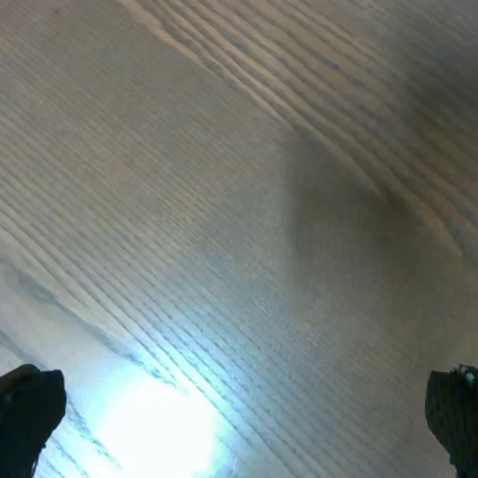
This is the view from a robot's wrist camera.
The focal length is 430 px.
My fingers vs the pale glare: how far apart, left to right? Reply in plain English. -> To line the gripper up with the pale glare, it needs to move 5.9 centimetres left.
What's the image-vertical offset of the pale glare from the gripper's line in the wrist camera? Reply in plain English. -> In the wrist camera image, the vertical offset of the pale glare from the gripper's pointing line is 16.1 centimetres down.
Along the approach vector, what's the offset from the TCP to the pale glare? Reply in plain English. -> The pale glare lies ahead of the gripper tips, along the gripper axis, by 13.0 centimetres.
